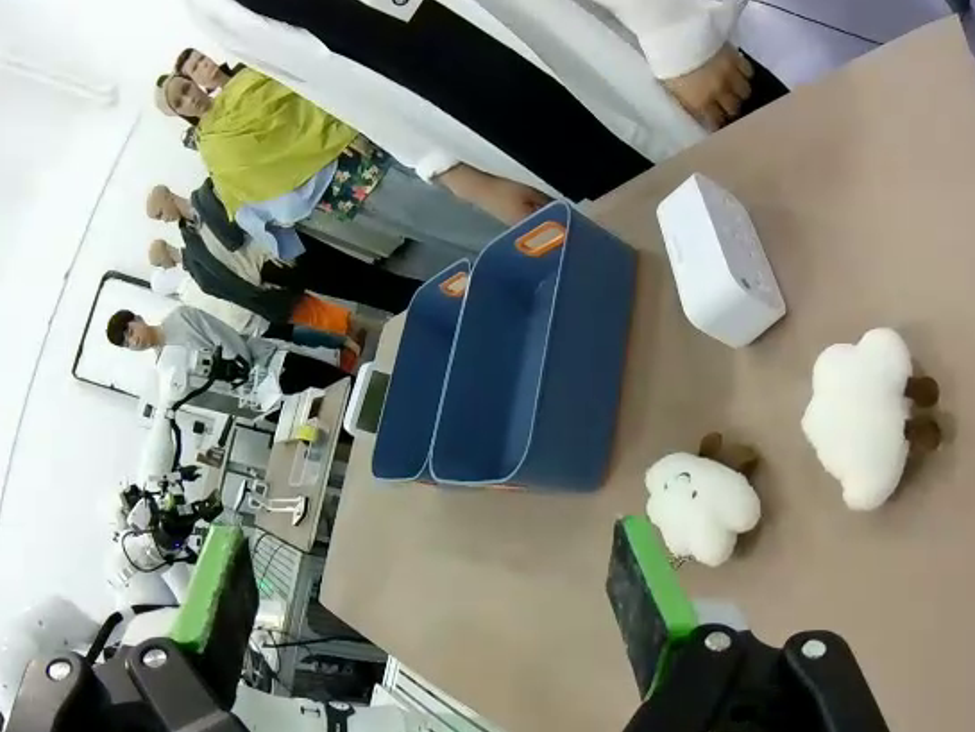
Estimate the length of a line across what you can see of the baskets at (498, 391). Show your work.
Physical size ≈ 29.7 cm
Endpoints: (486, 486), (522, 222)
Size in pixels = √((522 - 486)² + (486 - 222)²) = 266 px
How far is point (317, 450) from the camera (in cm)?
215.3
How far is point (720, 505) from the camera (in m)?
0.405
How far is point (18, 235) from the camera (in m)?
4.156
